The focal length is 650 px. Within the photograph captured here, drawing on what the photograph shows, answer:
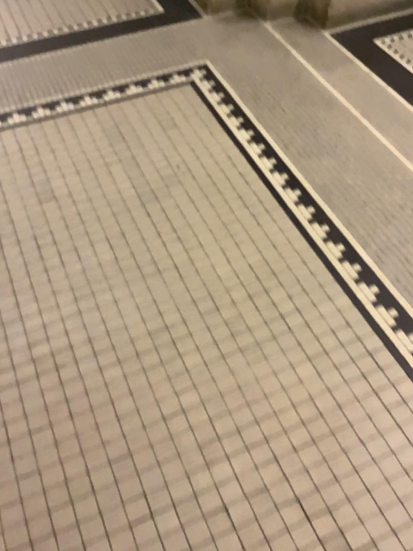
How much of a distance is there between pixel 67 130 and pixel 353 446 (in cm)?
137

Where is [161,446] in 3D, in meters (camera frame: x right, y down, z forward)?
(-0.09, 0.35, 1.37)

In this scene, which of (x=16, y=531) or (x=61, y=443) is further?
(x=61, y=443)

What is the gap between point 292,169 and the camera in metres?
1.94

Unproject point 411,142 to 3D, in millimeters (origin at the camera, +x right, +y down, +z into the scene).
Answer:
(646, -419, 2004)

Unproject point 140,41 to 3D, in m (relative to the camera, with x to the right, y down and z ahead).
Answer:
(-0.26, -0.92, 2.52)

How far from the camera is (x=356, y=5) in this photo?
2.41m

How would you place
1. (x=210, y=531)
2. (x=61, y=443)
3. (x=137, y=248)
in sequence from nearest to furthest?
(x=210, y=531), (x=61, y=443), (x=137, y=248)

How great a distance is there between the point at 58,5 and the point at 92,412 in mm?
2014

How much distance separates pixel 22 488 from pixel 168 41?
179cm

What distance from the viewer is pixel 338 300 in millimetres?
1598

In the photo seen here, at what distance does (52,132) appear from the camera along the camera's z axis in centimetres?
213

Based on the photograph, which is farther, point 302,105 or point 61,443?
point 302,105

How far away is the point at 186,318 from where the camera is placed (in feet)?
5.19

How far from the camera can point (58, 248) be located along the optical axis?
176 cm

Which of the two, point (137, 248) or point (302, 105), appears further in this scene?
point (302, 105)

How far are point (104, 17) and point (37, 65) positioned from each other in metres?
0.44

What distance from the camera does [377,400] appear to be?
1.41 metres

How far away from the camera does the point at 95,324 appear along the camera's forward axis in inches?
62.3

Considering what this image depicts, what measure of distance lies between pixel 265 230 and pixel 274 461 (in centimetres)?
66

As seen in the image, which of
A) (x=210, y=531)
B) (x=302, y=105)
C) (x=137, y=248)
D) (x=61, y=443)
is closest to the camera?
(x=210, y=531)

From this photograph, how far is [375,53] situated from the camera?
2.39 metres

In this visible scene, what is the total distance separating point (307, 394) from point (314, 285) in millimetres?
316
